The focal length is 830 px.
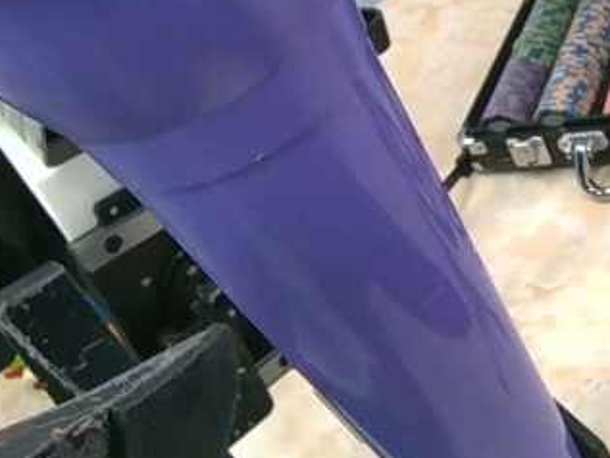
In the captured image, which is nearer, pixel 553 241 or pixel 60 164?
pixel 60 164

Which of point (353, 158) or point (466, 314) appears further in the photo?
point (466, 314)

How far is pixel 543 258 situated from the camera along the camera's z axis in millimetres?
528

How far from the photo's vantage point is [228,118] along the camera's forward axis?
0.096 m

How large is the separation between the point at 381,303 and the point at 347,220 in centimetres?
1.5

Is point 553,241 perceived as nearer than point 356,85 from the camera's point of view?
No

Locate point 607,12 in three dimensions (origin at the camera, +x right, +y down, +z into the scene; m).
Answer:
(0.234, -0.171, 0.619)

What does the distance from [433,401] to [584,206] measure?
447 millimetres

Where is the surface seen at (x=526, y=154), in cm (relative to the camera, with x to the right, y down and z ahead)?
(15.6, -5.3, 57.4)

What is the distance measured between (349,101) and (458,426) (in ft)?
0.207

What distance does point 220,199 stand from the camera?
106 millimetres

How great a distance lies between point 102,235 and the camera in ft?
0.950

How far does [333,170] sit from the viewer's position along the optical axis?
10.5 centimetres

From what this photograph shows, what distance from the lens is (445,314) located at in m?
0.125

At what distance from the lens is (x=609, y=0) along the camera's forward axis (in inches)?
24.70

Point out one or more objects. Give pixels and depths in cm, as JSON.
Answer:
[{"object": "purple microphone", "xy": [330, 187], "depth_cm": 10.6}]

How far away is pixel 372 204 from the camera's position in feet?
0.361

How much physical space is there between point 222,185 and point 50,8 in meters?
0.028
